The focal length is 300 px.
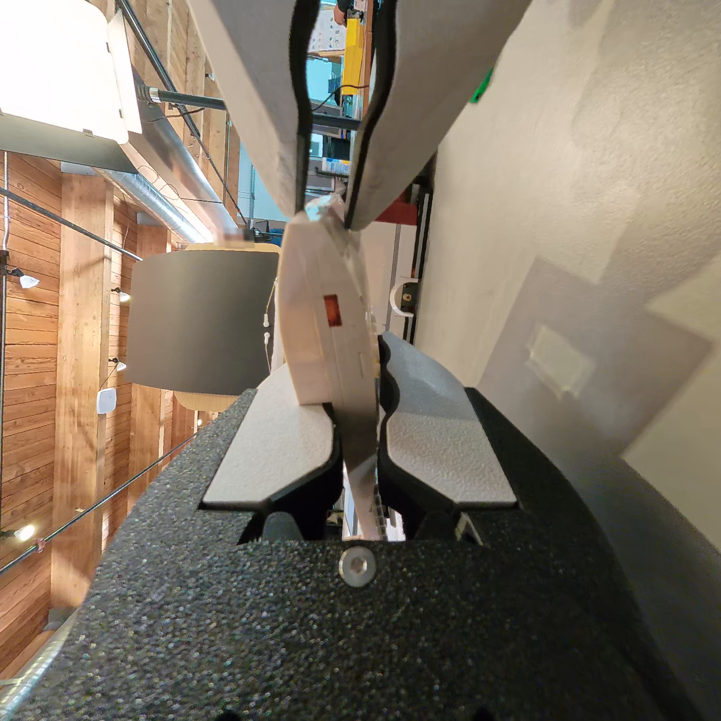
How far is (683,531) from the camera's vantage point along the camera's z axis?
0.225ft

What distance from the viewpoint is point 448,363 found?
0.635ft

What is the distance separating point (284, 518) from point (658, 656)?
0.06m

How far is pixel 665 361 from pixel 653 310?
0.01m

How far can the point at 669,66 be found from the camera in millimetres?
76

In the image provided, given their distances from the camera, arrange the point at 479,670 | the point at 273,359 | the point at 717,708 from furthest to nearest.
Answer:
the point at 273,359, the point at 717,708, the point at 479,670

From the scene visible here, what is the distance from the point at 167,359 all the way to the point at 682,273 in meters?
0.75

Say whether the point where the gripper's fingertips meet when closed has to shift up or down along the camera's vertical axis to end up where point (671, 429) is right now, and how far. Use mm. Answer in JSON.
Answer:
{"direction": "down", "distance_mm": 26}

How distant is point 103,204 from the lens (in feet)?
10.05

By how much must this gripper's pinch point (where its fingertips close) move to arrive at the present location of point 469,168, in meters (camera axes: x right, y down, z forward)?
(0.066, -0.104, 0.036)

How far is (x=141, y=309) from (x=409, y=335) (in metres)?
0.70

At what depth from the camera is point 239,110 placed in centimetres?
6.5

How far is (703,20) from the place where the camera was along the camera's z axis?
0.229ft

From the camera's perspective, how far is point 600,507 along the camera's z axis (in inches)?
3.46

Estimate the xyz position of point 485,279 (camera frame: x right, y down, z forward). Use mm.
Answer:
(65, -42, 156)

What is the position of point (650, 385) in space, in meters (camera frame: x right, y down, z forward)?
(0.074, 0.006, 0.077)

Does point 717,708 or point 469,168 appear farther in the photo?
point 469,168

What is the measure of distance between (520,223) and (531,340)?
2.04 inches

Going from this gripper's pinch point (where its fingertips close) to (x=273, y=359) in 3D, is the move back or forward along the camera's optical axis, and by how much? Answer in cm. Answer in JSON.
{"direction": "forward", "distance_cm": 43.1}

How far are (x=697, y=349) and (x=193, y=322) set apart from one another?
2.296 feet

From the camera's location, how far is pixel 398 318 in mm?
260

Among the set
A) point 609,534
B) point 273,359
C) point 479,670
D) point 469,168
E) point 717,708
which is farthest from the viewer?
point 273,359

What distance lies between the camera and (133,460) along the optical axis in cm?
421.7

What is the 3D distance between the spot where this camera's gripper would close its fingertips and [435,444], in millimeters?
77

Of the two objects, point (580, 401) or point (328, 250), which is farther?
point (580, 401)

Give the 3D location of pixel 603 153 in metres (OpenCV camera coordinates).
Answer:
(0.075, -0.064, 0.093)

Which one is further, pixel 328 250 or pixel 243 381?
pixel 243 381
